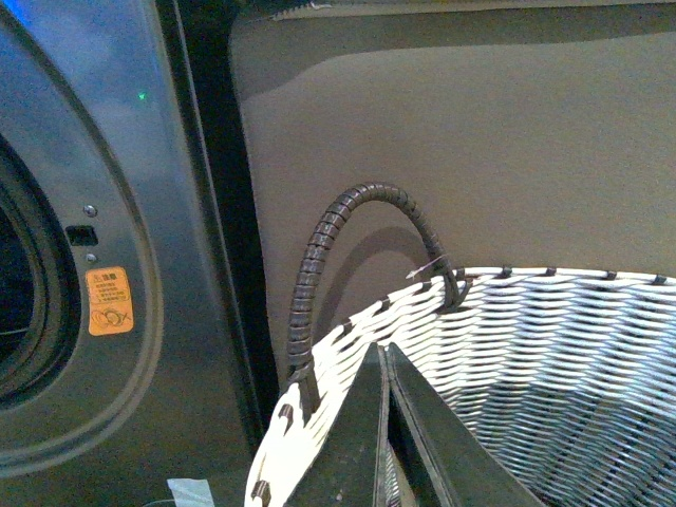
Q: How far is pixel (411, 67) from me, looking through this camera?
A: 25.2 centimetres
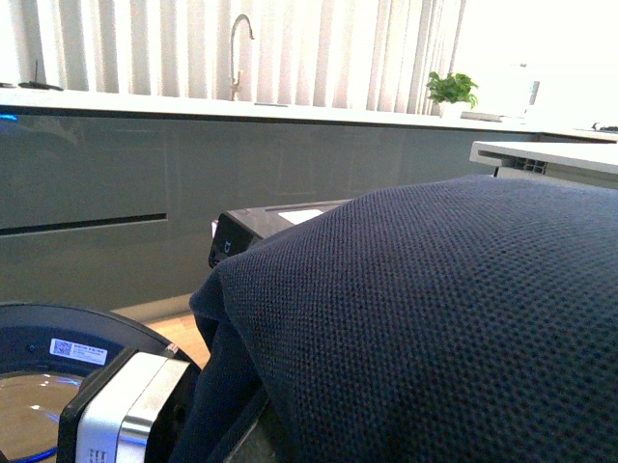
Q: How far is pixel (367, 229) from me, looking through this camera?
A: 7.7 centimetres
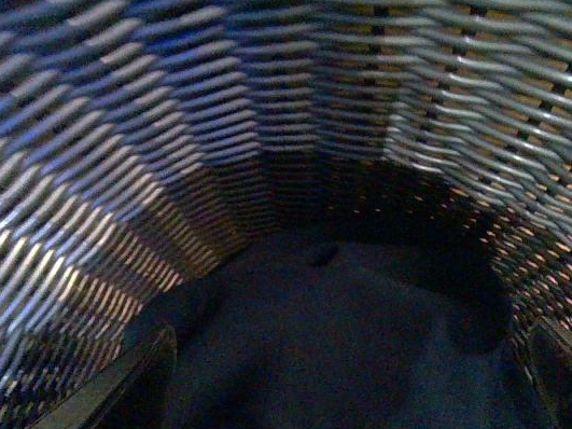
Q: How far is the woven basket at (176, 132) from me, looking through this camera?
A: 19.0 centimetres
